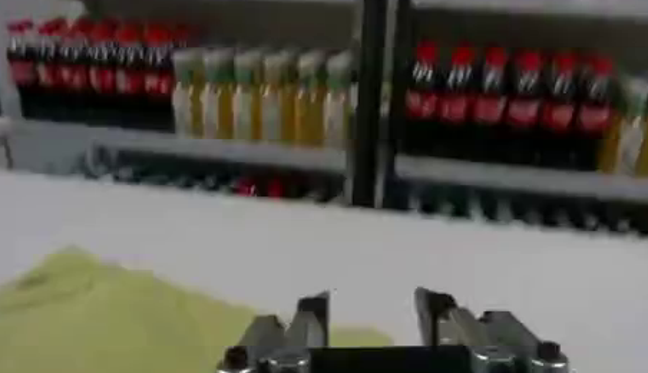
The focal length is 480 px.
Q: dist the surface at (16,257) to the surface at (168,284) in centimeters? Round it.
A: 13
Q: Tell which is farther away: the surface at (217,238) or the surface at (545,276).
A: surface at (217,238)
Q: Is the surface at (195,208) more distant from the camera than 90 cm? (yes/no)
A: no
